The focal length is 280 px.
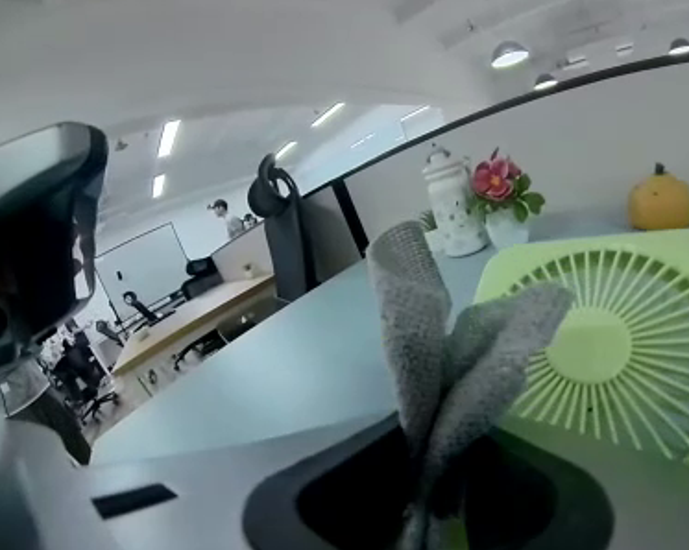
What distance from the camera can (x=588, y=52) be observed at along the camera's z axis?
2943mm

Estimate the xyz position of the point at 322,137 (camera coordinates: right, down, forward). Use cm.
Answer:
(-61.7, -305.0, 605.7)

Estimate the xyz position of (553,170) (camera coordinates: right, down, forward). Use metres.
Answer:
(0.379, -0.202, 0.401)

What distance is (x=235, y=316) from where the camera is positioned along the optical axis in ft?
3.824

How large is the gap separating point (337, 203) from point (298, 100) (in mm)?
2519

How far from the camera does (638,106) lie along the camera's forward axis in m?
0.237

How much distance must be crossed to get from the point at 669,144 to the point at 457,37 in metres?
5.374

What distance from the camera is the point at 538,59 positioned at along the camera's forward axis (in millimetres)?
3755

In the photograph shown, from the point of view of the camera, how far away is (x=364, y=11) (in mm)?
2947

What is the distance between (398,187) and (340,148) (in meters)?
6.111

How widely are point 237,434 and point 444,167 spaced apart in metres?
0.453

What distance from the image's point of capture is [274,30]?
7.983 feet

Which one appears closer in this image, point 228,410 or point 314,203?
point 228,410

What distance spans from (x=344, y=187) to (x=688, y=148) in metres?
0.845

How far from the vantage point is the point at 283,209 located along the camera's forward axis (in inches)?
36.24

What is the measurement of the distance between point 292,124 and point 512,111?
226.14 inches

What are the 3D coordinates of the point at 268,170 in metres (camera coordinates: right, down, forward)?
(-0.253, -0.328, 0.898)

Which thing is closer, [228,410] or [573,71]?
[228,410]

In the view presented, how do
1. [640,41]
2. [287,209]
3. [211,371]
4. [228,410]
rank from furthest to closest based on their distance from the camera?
[640,41] > [287,209] > [211,371] > [228,410]

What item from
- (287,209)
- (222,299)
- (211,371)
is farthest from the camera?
(222,299)

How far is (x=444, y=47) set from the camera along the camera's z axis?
12.744 feet

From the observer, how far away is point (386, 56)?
3.254m
